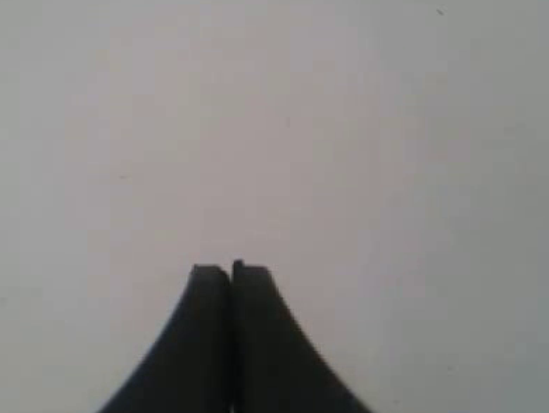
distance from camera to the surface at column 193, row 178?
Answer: 31.9 centimetres.
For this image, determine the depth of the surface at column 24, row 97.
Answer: 36.9 centimetres.
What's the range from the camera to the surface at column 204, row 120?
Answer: 34.6 centimetres.
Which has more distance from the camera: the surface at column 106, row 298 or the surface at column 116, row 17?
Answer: The surface at column 116, row 17.
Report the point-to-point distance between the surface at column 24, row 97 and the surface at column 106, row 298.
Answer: 15.0 centimetres.
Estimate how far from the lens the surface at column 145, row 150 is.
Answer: 33.4 centimetres.
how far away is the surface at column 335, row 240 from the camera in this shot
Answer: 29.0 centimetres.
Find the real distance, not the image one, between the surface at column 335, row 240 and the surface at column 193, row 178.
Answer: 7.4 centimetres.
